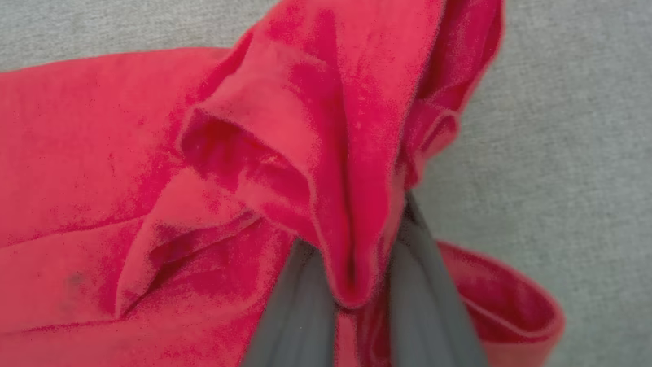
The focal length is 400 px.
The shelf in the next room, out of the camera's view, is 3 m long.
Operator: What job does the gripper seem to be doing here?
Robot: It seems to be grasping or handling a piece of cloth.
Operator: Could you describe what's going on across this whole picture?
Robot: A pinkish-red piece of fabric lies bunched and folded on a grey, woven-looking surface. Two dark grey gripper fingers reach in from the bottom edge, with a fold of the cloth between them.
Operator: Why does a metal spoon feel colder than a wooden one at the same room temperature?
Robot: Metal conducts heat away from your hand faster than wood does.
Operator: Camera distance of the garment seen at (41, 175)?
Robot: 15.1 cm
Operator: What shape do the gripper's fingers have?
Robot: Long and tapered, narrowing toward the tips
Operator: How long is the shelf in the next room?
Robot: The shelf in the next room is 3 m long.
